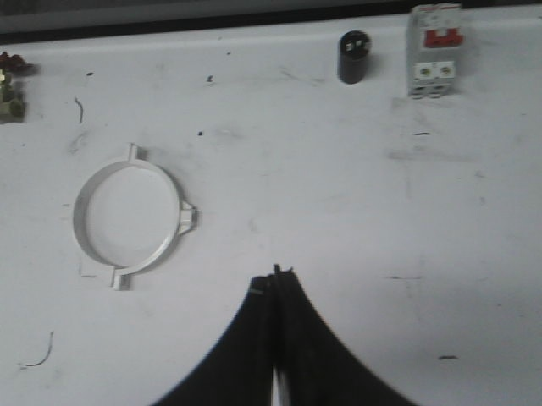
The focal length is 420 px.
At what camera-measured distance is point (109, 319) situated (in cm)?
42.9

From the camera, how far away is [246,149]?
1.471 feet

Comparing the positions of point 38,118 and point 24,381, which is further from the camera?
point 38,118

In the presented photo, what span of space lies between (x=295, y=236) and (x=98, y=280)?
0.696ft

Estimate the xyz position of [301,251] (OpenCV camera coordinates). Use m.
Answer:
(0.033, 0.058, 0.417)

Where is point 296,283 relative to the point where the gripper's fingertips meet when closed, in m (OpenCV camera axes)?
(0.004, -0.009, -0.011)

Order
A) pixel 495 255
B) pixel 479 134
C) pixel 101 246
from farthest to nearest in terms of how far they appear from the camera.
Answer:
pixel 101 246
pixel 479 134
pixel 495 255

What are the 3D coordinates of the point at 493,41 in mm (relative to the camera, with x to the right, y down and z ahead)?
(232, -156, 433)

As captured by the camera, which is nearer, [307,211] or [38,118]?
[307,211]

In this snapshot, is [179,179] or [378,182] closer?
[378,182]

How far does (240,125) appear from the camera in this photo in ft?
1.494

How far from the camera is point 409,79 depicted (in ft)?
1.370

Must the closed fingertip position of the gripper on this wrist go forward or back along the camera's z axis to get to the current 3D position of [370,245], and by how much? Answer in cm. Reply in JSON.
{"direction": "forward", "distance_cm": 29.2}

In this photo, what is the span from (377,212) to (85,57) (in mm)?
382

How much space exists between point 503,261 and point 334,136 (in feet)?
0.648

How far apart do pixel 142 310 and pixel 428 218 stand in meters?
0.299

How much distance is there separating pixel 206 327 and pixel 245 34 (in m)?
0.323

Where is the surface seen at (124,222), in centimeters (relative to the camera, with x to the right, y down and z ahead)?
(-15.5, 3.2, 45.0)

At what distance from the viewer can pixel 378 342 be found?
38.8 cm

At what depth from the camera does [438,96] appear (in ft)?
1.395

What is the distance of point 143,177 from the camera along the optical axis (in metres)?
0.459

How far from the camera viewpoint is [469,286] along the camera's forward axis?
1.270 feet

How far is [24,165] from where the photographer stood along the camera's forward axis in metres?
0.482

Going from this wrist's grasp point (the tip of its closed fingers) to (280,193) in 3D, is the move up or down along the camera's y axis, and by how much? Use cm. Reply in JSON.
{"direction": "up", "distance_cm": 3.2}

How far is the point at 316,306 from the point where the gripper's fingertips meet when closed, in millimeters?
300

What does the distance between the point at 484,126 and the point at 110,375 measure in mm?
445

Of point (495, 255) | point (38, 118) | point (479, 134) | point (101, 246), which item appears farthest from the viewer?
point (38, 118)
